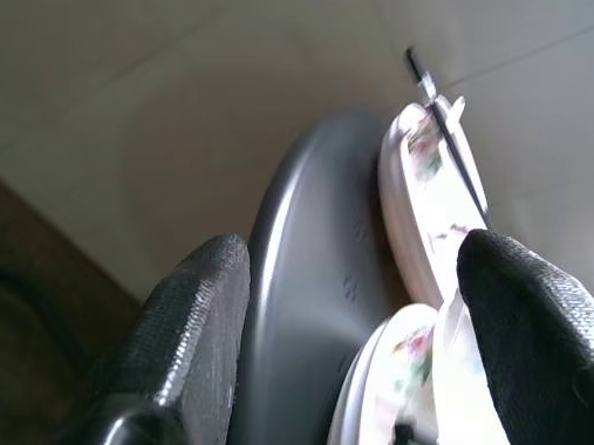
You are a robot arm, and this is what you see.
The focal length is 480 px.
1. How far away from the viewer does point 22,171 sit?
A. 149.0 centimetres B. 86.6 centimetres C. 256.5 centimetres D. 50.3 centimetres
B
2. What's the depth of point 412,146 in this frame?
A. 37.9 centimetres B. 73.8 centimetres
A
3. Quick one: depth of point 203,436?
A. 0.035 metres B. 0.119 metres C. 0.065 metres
C
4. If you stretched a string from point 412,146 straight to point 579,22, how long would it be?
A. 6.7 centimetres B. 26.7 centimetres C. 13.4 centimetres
B
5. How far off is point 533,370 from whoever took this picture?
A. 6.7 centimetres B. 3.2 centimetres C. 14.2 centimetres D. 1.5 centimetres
A
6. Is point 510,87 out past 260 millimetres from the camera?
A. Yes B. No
A
